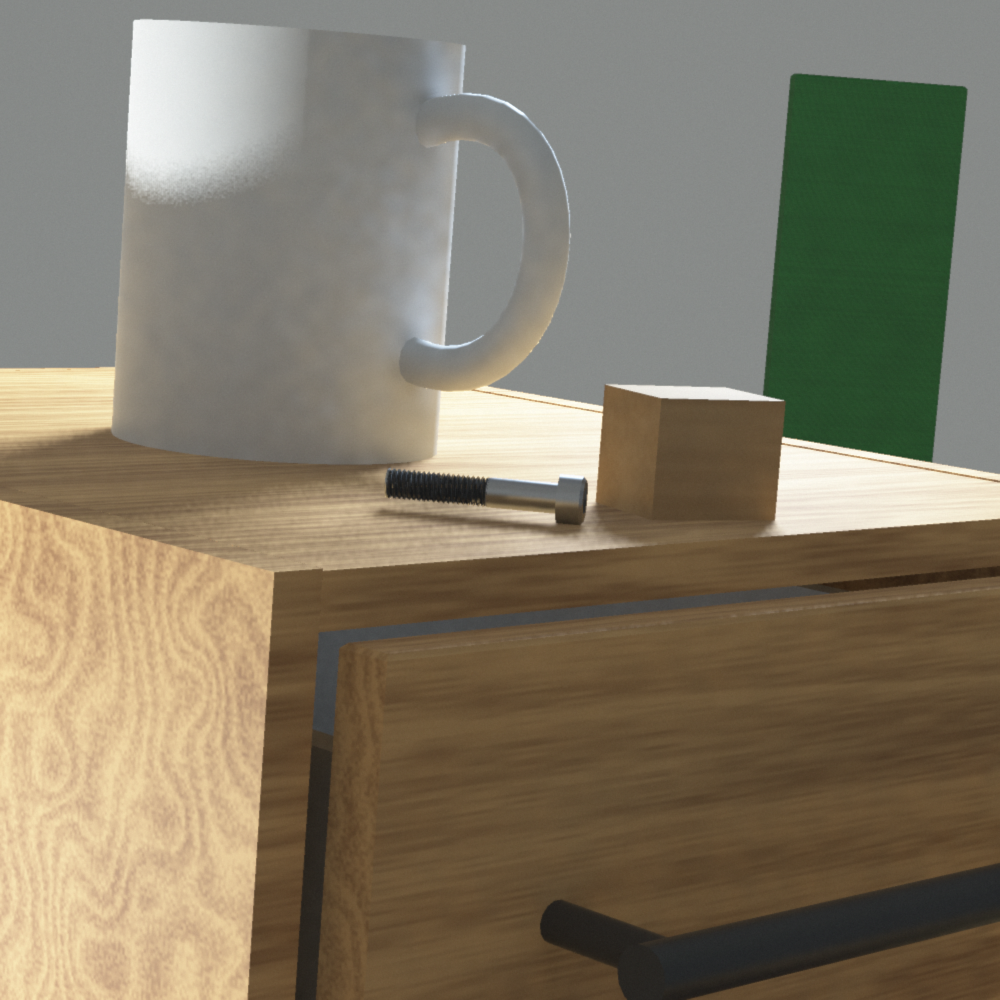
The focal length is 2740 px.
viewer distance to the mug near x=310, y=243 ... 57.6 cm
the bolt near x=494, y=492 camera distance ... 52.0 cm
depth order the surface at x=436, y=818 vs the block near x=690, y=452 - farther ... the block near x=690, y=452
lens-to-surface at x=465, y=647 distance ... 45.7 cm
